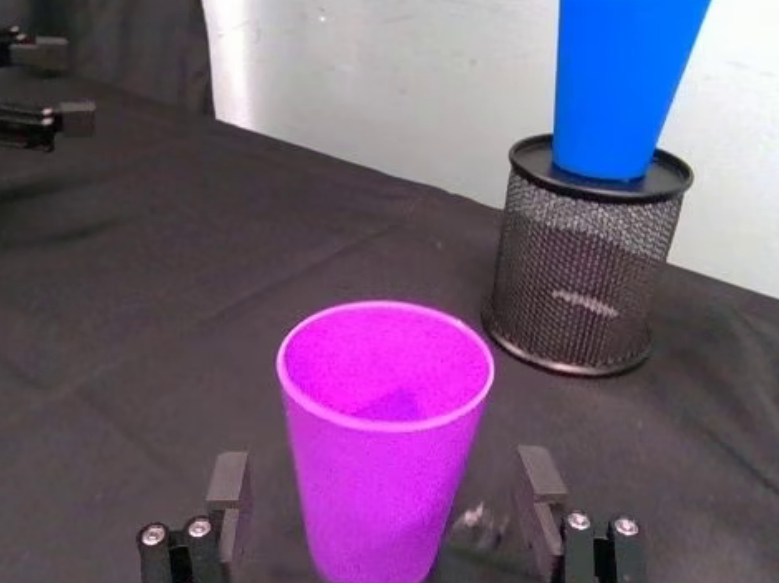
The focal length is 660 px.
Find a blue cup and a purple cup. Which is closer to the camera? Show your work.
Blue cup: at (627, 32), depth ≈ 26.5 cm
Purple cup: at (388, 380), depth ≈ 23.2 cm
Compare the depths: 23.2 < 26.5
Closer to the camera: purple cup
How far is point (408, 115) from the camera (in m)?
0.896
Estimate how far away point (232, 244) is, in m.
0.443
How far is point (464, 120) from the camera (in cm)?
84.0
